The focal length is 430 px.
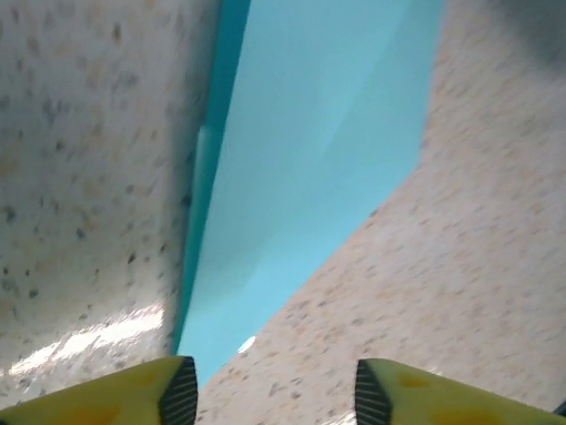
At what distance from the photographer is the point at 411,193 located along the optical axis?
181 millimetres

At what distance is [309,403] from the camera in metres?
0.167

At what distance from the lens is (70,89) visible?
4.19 inches

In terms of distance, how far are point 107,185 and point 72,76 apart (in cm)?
2.9

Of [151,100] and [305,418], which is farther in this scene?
[305,418]

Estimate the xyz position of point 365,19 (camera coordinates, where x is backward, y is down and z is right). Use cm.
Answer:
(-15.4, -6.8, 2.9)

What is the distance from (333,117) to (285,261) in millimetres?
53

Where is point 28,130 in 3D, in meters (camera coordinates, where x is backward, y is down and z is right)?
(-0.103, -0.020, -0.062)

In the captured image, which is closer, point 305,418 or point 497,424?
point 497,424

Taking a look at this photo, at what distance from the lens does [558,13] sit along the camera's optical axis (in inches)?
8.68

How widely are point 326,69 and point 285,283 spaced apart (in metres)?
0.075

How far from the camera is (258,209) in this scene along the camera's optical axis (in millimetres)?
141

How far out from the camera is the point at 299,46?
5.54 inches

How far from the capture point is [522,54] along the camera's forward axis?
0.209m

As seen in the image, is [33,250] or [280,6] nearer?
[33,250]

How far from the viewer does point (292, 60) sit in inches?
5.51

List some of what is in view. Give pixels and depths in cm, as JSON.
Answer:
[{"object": "paper", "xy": [314, 142], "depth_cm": 15.0}]

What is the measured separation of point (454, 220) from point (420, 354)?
2.52 inches
